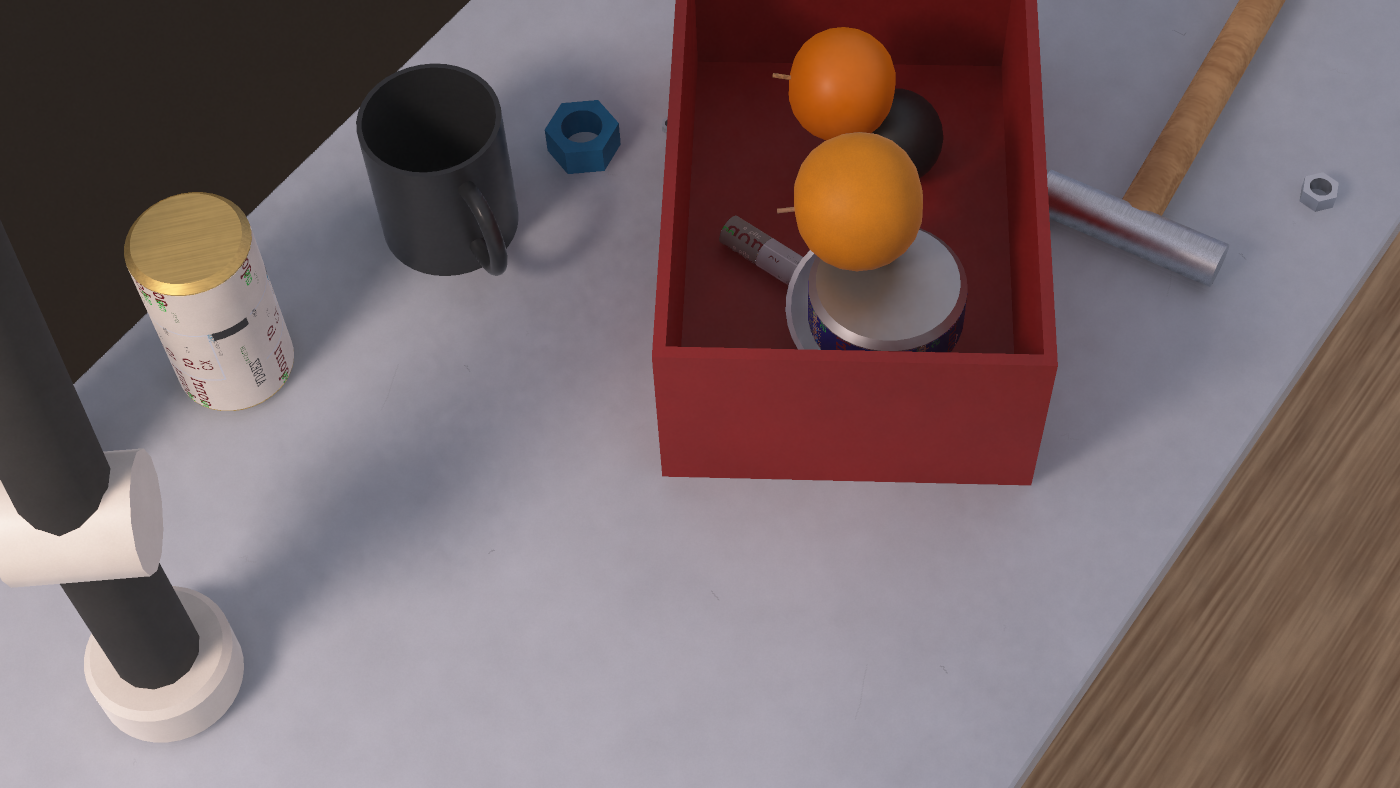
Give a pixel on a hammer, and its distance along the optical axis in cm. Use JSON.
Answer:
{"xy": [1170, 162], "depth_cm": 119.3}

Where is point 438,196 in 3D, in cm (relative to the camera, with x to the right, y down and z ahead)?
(-14.4, -10.9, 113.2)

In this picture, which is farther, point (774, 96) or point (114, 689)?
point (774, 96)

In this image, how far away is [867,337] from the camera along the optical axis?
1.076m

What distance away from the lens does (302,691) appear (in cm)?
106.0

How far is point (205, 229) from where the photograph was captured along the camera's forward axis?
1.066 m

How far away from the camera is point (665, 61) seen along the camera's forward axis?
4.191 feet

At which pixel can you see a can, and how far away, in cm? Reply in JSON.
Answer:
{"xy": [891, 302], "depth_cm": 108.8}

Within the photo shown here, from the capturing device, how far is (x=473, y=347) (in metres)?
1.169

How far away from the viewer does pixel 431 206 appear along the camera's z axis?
1.139 meters

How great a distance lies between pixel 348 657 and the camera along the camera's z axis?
1.069m

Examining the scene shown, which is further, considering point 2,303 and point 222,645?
point 222,645

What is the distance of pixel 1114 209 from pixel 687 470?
0.954 ft

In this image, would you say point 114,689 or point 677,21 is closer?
point 114,689

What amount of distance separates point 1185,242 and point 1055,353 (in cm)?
19.0

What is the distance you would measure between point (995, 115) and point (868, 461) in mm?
267

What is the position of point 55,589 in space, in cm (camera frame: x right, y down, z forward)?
(-34.3, 10.4, 109.5)

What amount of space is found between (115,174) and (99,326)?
0.147m

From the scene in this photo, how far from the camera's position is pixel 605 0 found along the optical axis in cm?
130.6
